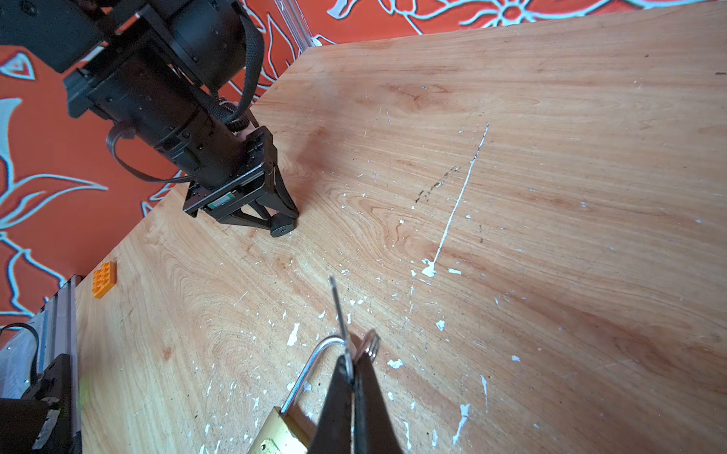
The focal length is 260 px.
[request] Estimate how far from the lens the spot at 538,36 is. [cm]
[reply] 33cm
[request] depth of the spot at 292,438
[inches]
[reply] 7in
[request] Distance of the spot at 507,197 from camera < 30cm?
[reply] yes
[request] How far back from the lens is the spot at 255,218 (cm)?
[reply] 29cm
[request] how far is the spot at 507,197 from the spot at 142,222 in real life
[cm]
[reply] 63cm
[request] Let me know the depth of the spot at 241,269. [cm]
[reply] 33cm
